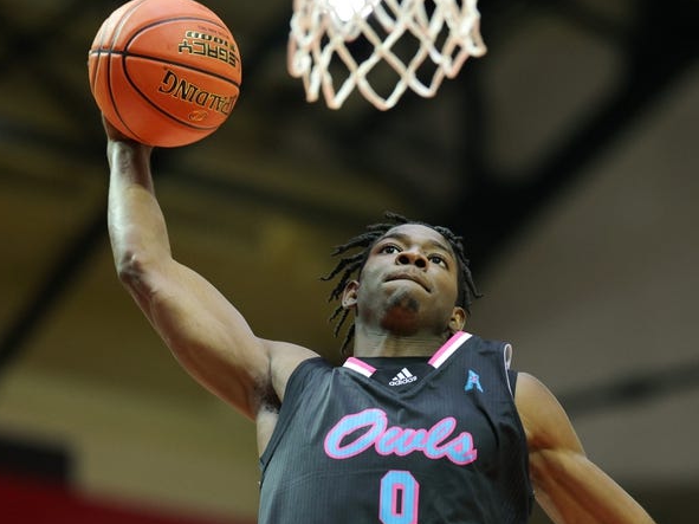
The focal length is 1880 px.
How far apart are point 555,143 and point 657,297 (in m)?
1.48

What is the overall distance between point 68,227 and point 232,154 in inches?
58.1

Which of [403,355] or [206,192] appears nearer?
[403,355]

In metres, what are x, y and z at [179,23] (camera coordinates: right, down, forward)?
(-0.41, -0.58, 4.57)

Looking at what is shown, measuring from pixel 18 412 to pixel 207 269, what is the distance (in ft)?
5.60

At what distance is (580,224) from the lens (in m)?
14.4

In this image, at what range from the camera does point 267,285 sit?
1422cm

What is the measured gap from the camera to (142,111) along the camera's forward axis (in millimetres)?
4442

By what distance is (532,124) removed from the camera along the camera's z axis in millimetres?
14642

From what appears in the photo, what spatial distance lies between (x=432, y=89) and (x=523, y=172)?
30.1 feet

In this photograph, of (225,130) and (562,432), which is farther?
(225,130)

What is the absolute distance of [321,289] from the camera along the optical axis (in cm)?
1470

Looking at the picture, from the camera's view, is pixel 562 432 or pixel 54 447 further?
pixel 54 447

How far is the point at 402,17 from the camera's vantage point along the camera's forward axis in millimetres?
5702

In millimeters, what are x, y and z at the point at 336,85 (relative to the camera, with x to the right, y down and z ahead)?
(-94, -1288, 13757)

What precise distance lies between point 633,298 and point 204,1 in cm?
387

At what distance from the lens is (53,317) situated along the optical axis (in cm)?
1377

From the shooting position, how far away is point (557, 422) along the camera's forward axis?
4045 millimetres

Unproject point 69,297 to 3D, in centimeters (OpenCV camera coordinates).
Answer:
(-204, 26, 1381)

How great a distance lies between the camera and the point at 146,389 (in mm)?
13968

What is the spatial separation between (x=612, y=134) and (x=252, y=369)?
10333 mm
